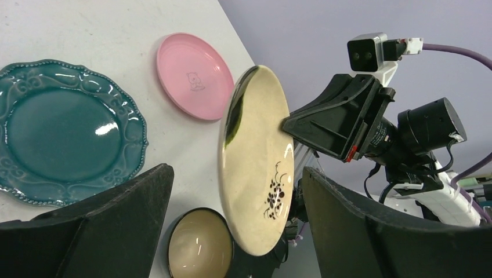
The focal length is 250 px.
<question>How should I move, left or right, to get my gripper in line with the pink plate at (x=195, y=77)? Answer in a sentence.</question>
<answer>For the pink plate at (x=195, y=77), it's left.</answer>
<question>Please say distance from gripper finger tip until the teal plate at (x=74, y=143). (in meters) Tell me briefly.</question>
<answer>0.300 m in a straight line.</answer>
<question>Would a 0.25 m advance of the TCP along its approach vector fall short of the pink plate at (x=195, y=77)? True or false?</question>
<answer>true</answer>
